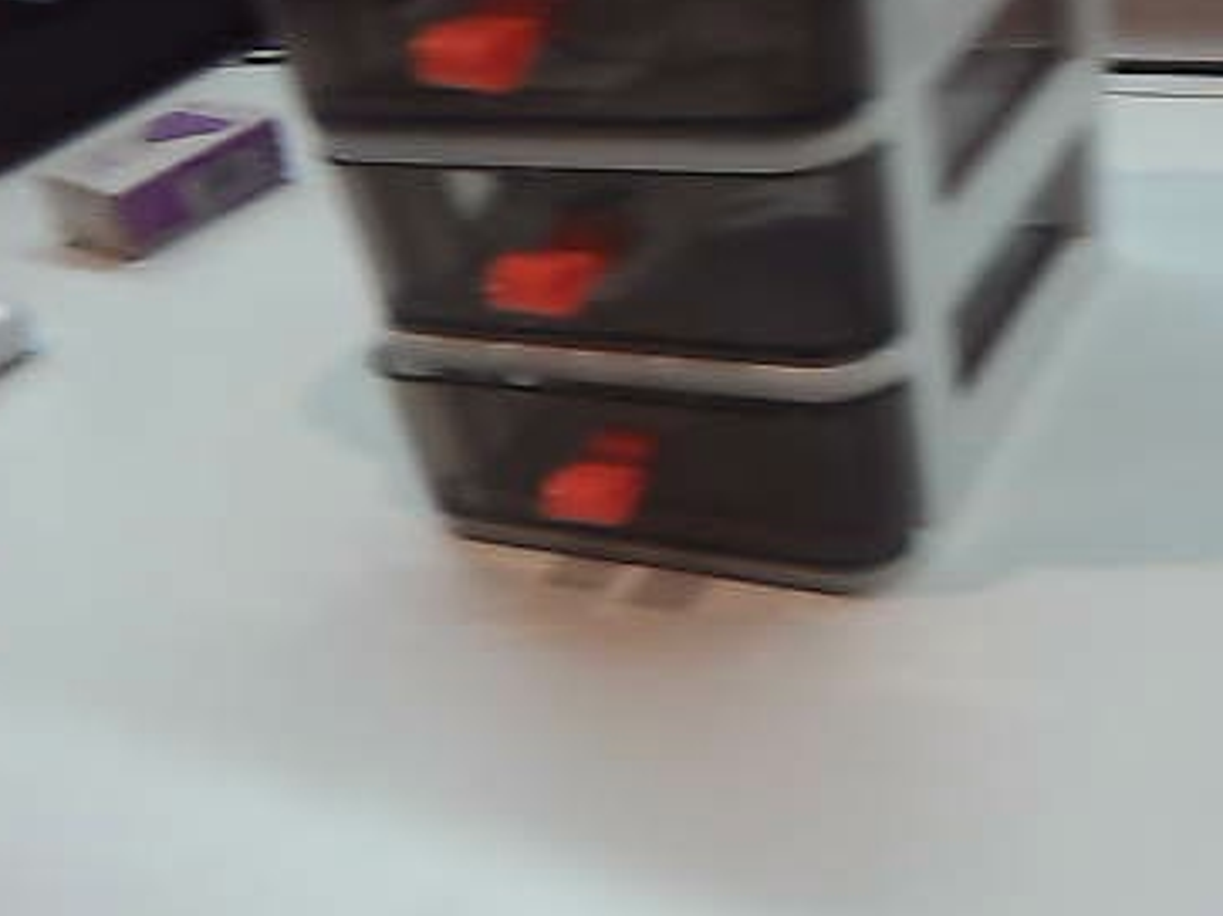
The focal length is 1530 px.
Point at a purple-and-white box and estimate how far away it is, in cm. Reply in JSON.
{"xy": [126, 194], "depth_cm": 55.5}
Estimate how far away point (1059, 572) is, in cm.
32.9
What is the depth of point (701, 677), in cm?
32.1
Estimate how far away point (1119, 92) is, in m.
0.53
